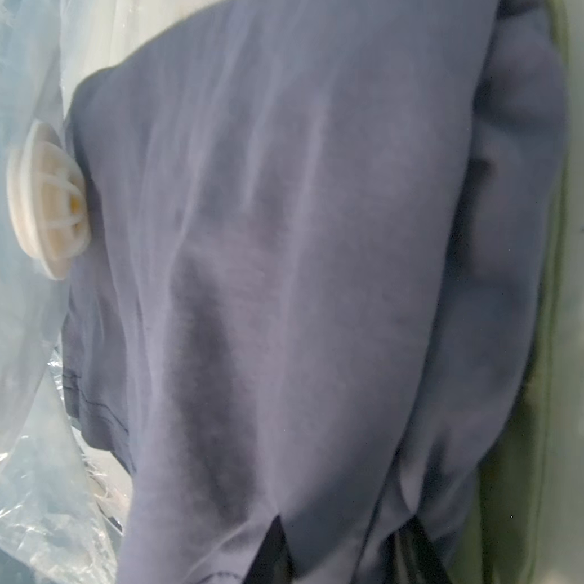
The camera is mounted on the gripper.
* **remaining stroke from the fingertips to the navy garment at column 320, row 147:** 11 millimetres
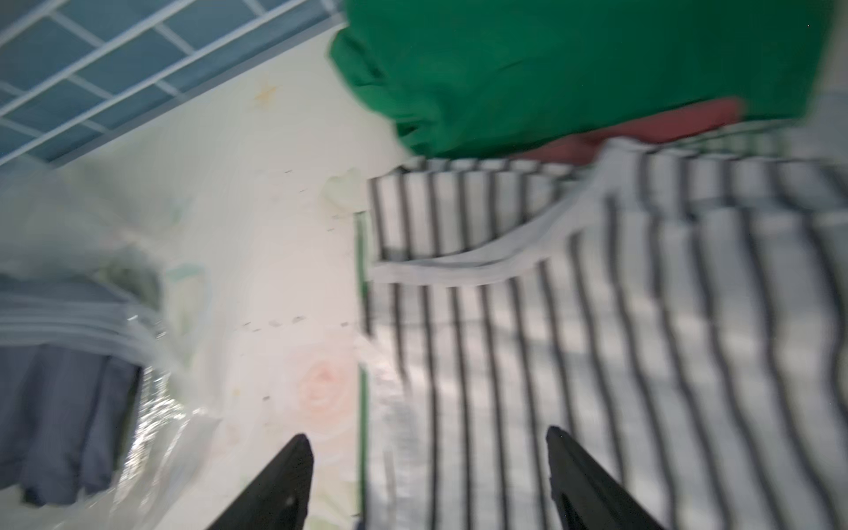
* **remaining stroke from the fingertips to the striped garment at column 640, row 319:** 80 millimetres
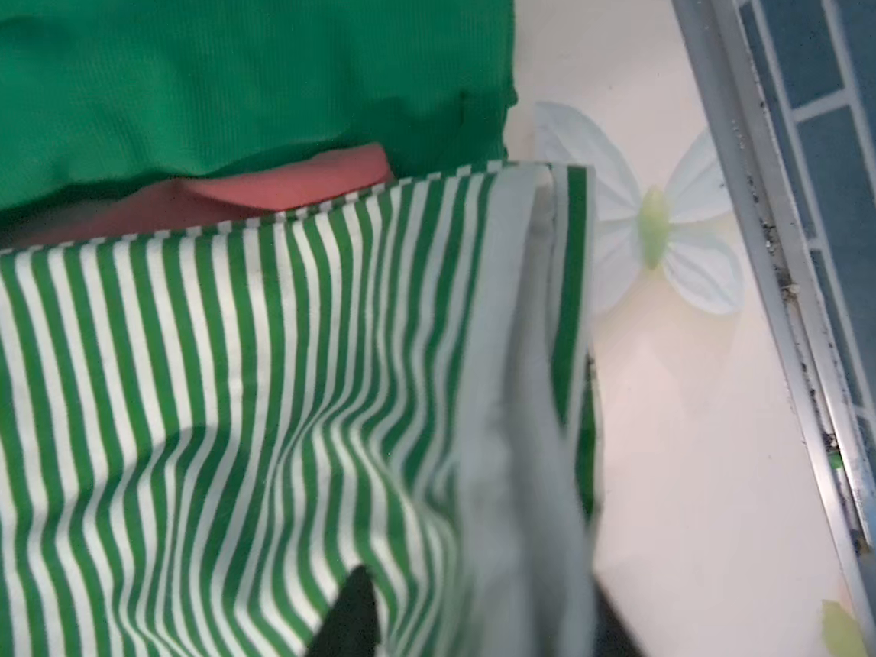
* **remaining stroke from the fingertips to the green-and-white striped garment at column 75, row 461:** 65 millimetres
